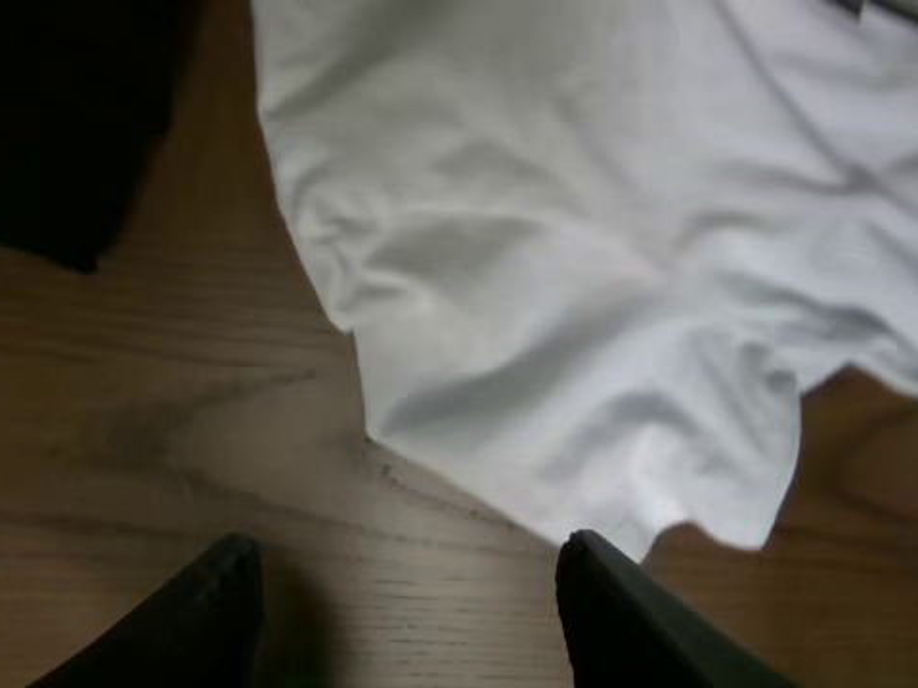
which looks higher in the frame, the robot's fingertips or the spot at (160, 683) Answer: The robot's fingertips.
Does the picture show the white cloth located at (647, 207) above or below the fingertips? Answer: Above.
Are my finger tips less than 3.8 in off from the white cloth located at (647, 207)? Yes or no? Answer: No.
